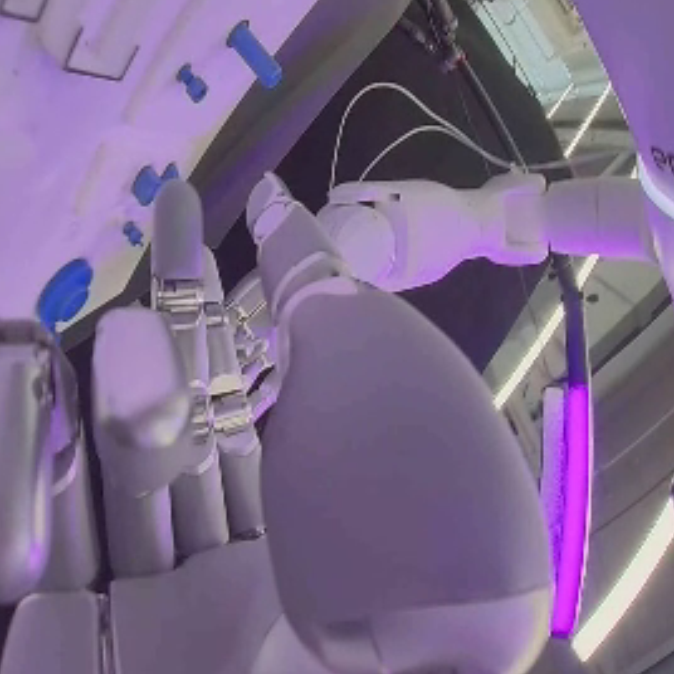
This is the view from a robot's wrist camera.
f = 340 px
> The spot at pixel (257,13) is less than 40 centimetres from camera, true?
Yes
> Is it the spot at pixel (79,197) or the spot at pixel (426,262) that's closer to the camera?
The spot at pixel (79,197)
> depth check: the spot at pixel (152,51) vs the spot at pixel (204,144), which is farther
The spot at pixel (204,144)
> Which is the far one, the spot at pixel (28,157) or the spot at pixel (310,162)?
The spot at pixel (310,162)
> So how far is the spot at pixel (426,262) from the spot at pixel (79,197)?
33.9 centimetres
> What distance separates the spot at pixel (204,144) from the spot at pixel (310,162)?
51.2 centimetres
